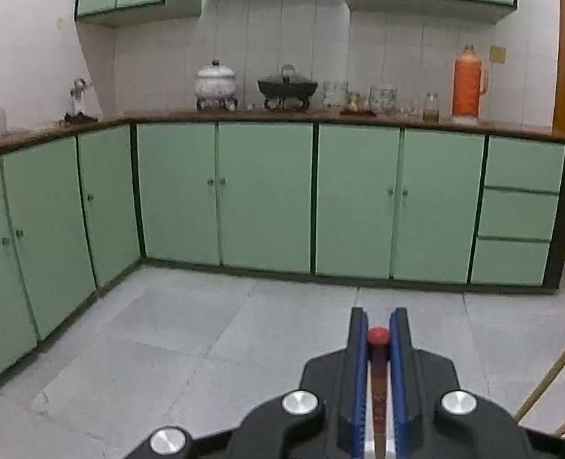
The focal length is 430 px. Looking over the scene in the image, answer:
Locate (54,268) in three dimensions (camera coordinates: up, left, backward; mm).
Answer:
(-156, 925, -1516)

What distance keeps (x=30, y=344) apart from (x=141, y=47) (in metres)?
1.894

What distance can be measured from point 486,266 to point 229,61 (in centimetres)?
178.8

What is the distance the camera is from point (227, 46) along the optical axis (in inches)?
90.79

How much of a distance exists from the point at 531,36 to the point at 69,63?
2.613 metres

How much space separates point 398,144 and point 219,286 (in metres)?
1.051

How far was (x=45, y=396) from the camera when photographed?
3.912 feet

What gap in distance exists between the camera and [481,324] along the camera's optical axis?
1570 millimetres

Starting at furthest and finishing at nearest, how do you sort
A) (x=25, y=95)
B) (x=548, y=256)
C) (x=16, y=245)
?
1. (x=25, y=95)
2. (x=548, y=256)
3. (x=16, y=245)

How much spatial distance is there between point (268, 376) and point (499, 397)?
76.0cm

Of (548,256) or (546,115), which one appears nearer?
(548,256)

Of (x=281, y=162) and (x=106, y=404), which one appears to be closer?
(x=106, y=404)

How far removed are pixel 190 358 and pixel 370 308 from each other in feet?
2.583

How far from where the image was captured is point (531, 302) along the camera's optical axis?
170.0 centimetres

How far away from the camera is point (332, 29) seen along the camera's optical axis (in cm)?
213.0

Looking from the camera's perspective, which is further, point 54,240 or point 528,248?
point 528,248

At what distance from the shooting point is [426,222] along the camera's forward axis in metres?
1.781

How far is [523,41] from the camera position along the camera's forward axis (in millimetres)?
1873

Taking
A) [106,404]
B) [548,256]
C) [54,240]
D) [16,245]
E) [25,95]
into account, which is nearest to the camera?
[106,404]

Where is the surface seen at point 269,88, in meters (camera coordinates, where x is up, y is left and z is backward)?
(0.677, 0.082, -1.988)

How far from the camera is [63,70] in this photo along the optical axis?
2.066m

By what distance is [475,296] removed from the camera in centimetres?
180.5

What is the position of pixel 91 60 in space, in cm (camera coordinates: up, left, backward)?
(99.8, 122.9, -228.6)
